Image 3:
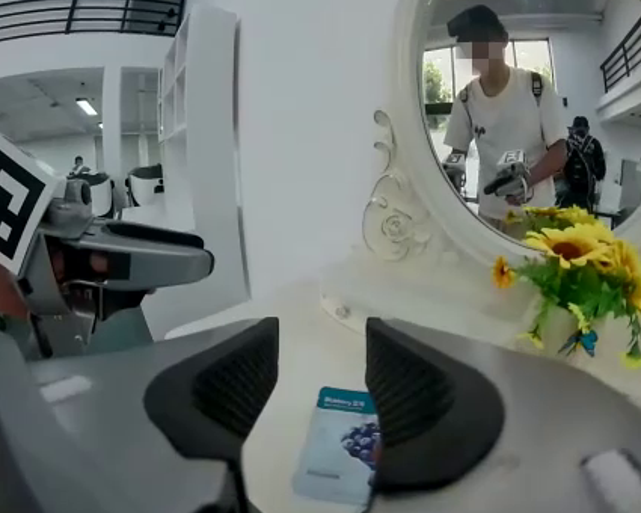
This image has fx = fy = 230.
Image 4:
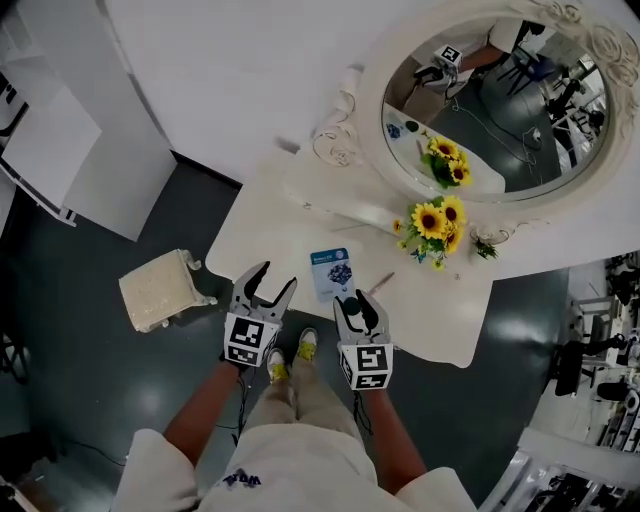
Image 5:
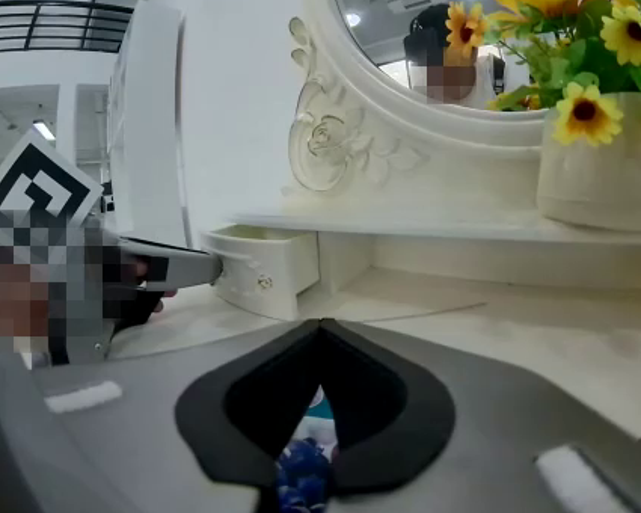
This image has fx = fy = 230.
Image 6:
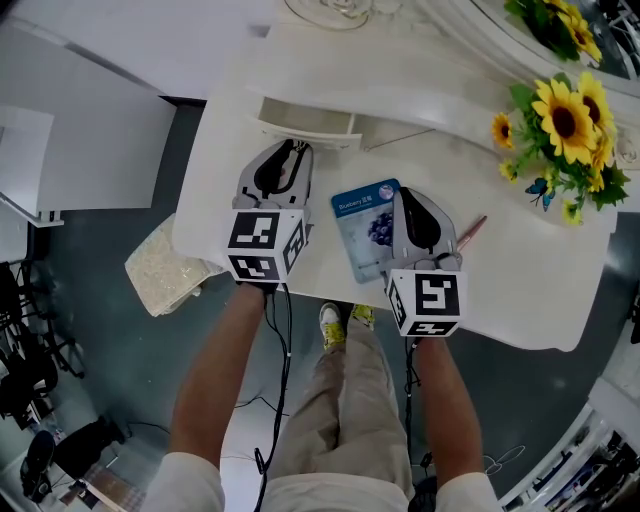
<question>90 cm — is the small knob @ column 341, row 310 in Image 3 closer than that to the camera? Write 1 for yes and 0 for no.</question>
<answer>1</answer>
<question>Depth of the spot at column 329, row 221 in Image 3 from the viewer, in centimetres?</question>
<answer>69.7 cm</answer>
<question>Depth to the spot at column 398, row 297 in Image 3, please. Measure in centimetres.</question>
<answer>39.0 cm</answer>
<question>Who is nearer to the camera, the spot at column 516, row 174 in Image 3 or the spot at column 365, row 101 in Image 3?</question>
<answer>the spot at column 516, row 174 in Image 3</answer>
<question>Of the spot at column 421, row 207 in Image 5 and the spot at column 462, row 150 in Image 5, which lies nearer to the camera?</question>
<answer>the spot at column 462, row 150 in Image 5</answer>
